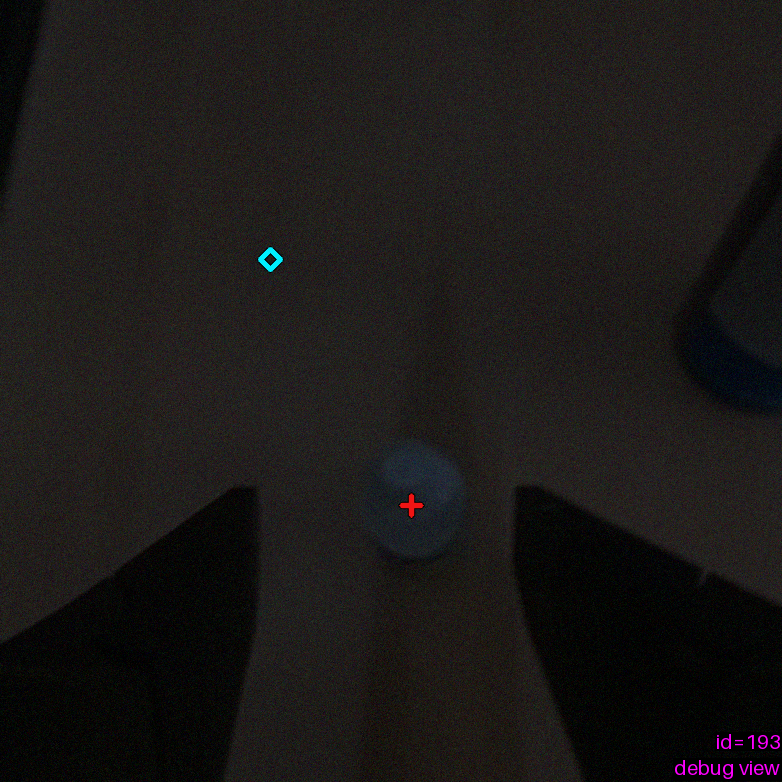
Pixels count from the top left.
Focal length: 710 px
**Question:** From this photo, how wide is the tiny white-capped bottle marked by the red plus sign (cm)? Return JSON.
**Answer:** {"answer_cm": 1.7}

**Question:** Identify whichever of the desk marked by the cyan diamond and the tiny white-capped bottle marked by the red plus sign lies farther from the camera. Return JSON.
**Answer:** {"answer": "desk"}

